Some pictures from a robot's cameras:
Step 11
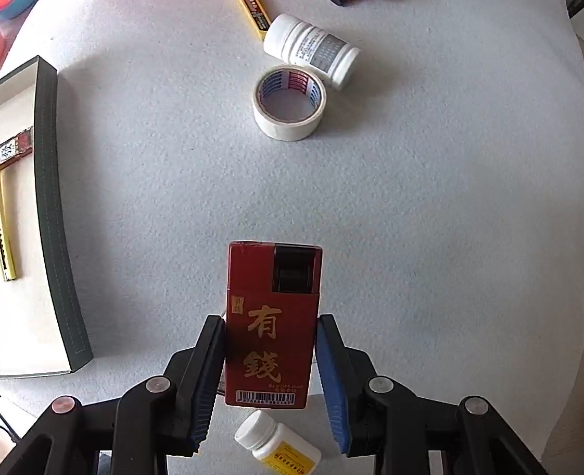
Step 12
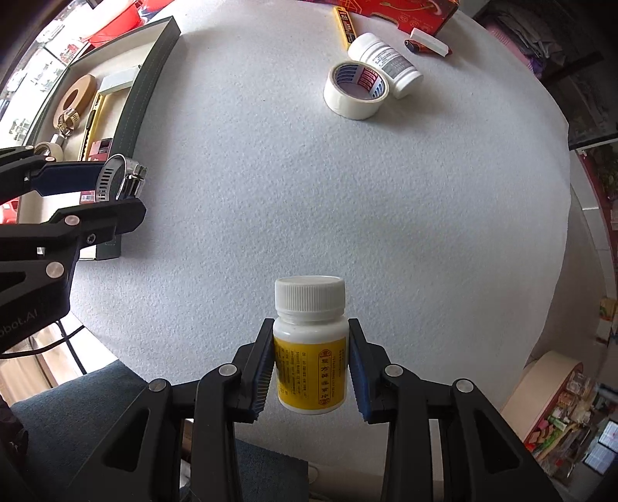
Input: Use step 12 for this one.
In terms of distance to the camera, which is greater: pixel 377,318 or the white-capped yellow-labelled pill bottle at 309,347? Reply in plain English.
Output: My answer is pixel 377,318.
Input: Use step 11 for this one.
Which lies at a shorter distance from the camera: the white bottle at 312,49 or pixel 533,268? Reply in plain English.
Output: The white bottle at 312,49 is in front.
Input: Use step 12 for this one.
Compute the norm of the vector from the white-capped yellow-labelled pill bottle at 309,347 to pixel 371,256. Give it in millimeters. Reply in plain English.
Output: ~118 millimeters
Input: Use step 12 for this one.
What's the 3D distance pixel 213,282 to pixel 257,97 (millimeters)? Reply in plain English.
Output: Just about 168 millimeters.
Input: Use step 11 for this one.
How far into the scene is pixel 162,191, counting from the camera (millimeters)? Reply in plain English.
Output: Roughly 230 millimeters from the viewpoint.
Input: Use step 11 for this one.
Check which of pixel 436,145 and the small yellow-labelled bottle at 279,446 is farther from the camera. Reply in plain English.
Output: Pixel 436,145 is the more distant one.
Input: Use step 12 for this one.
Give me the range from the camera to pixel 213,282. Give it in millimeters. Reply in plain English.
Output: Depth: 179 millimeters.
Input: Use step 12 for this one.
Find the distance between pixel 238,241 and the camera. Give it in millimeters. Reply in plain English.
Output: I'd estimate 179 millimeters.
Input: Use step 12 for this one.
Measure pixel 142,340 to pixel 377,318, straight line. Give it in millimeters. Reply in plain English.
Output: I'd say 218 millimeters.
